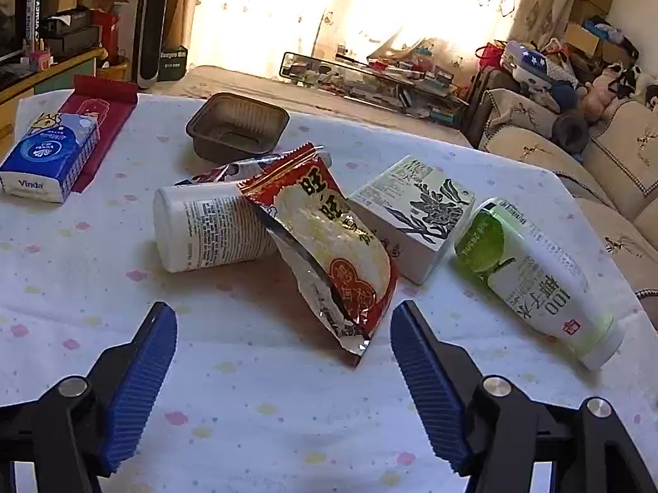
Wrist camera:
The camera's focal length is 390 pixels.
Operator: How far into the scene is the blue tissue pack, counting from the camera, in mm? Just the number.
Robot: 227
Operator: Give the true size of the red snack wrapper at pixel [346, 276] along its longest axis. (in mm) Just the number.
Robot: 107
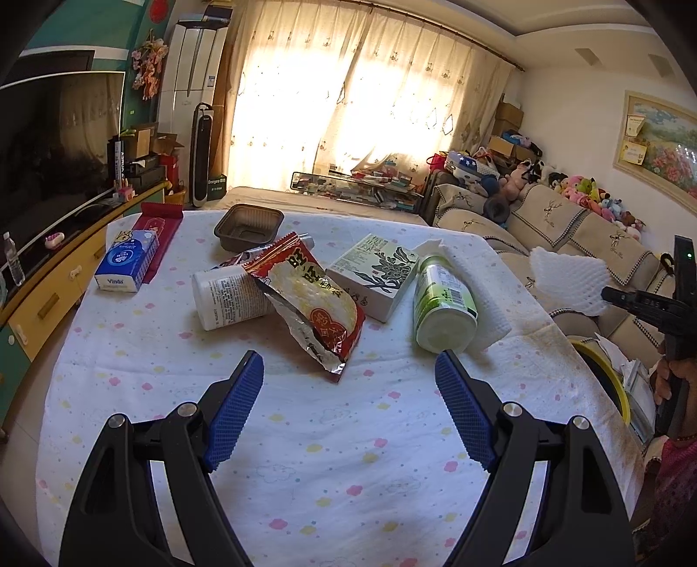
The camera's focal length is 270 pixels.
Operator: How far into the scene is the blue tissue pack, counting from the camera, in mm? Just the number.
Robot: 194
